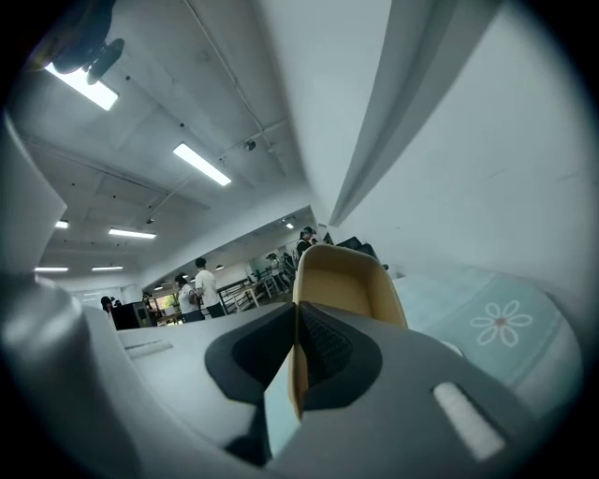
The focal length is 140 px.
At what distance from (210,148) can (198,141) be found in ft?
0.759

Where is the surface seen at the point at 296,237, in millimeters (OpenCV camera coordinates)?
(-161, 35, 5709)

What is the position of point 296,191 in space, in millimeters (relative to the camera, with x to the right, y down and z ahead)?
(-100, -1132, 3464)

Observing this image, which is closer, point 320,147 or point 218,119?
point 320,147

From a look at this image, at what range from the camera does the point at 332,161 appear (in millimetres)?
1095

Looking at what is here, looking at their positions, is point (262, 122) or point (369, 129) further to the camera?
point (262, 122)

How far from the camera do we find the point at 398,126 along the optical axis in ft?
1.556

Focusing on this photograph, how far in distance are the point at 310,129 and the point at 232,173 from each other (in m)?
2.266

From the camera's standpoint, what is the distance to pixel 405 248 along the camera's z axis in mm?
854

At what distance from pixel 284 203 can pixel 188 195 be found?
2.404 m

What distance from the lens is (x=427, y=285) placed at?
1.534 ft

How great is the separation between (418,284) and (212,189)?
397.8 cm

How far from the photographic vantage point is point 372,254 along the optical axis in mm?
1486

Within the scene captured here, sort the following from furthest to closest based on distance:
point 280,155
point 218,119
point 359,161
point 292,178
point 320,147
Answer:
1. point 292,178
2. point 280,155
3. point 218,119
4. point 320,147
5. point 359,161

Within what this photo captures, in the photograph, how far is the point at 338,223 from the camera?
2.719 metres

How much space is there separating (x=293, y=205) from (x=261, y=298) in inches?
155.63

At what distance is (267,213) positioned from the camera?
3.560m

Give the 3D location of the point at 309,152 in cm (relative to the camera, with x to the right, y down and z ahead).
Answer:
(12.2, -111.5, 173.3)

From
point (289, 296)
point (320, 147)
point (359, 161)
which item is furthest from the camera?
point (289, 296)

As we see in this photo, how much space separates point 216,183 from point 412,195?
3.624m

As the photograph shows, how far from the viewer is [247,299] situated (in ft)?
16.484

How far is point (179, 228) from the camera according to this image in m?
3.834

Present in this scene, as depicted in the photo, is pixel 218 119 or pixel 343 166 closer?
pixel 343 166
